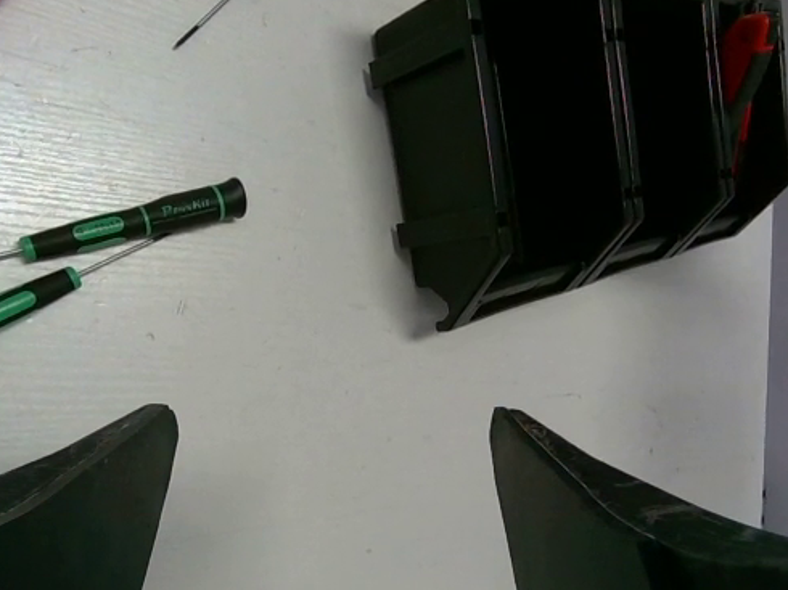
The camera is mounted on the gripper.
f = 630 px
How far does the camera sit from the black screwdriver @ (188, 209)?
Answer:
11 in.
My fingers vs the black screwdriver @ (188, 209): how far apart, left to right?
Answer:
Left: 3 in.
